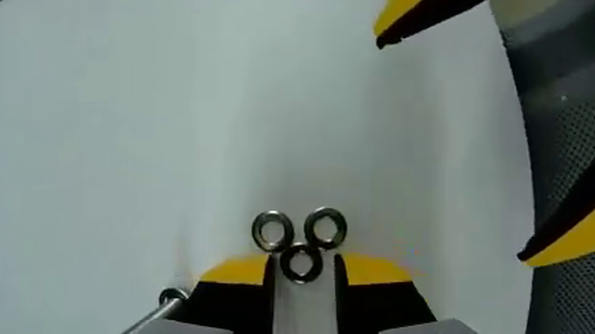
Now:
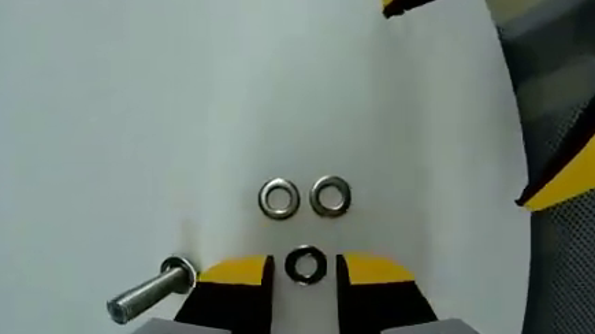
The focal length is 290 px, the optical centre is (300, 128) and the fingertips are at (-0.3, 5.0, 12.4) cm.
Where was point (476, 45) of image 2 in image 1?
[480, 56]
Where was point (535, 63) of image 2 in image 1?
[541, 73]
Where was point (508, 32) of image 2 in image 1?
[513, 38]
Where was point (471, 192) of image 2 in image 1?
[473, 209]
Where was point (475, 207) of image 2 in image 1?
[477, 223]
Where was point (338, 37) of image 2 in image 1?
[333, 57]
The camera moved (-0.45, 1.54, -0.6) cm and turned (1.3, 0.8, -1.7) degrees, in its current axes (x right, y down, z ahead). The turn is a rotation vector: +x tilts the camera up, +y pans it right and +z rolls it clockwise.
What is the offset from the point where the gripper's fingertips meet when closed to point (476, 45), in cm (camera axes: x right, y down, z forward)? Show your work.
Same point in image 1: (480, 56)
Lens distortion: too large to triangulate
Estimated depth ≈ 15.4 cm
Right of the camera ≈ 11.2 cm
Down from the camera ≈ -5.2 cm
From the fingertips = (right, down, depth) − fingertips = (11.2, -5.2, 15.4) − (-0.3, 5.0, 12.4) = (11.5, -10.2, 3.0) cm
If I closed now, would that point be between the fingertips? no
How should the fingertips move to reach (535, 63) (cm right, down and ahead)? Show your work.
Same point in image 1: (541, 73)
Lens distortion: too large to triangulate
Estimated depth ≈ 13.9 cm
Right of the camera ≈ 15.3 cm
Down from the camera ≈ -4.2 cm
From the fingertips = (right, down, depth) − fingertips = (15.3, -4.2, 13.9) − (-0.3, 5.0, 12.4) = (15.6, -9.2, 1.5) cm
If I closed now, would that point be between the fingertips? no
